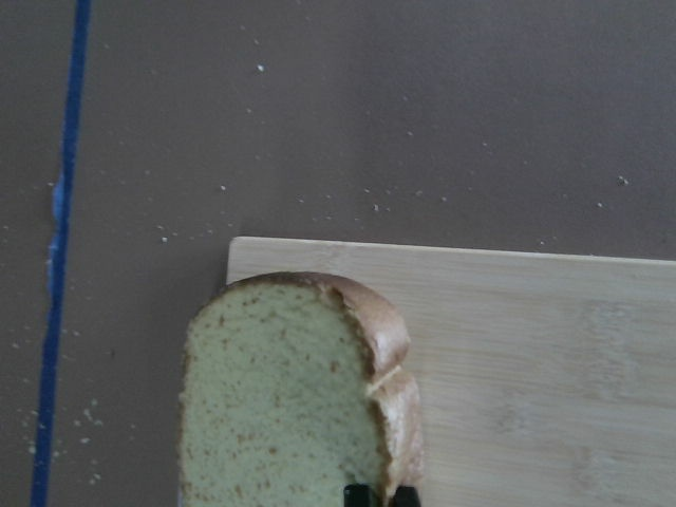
Looking through the camera, point 312,134 is about 0.24m away.
From the camera's viewpoint, the farther of point 220,411 and point 395,29 is point 395,29.
Point 74,400 has a depth from the camera of 0.26m.
Point 522,19 is at a depth of 0.22m.
The z-distance from the camera to point 171,236 is 0.25m.
